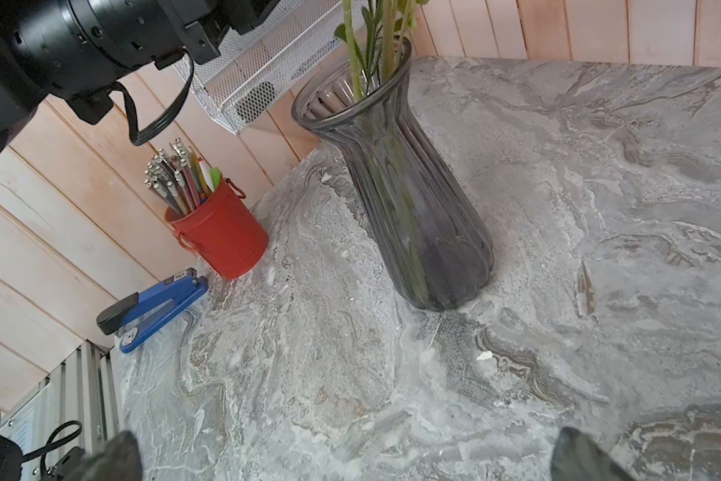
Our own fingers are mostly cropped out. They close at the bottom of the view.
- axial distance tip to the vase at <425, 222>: 254 mm.
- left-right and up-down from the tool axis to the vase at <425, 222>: 62 mm right; 76 mm down.
